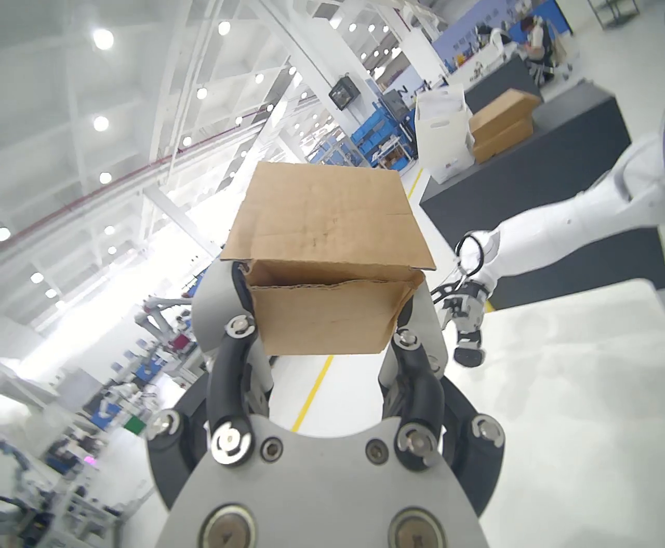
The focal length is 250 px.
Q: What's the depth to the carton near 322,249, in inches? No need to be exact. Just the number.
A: 4
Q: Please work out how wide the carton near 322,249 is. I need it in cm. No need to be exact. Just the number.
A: 8
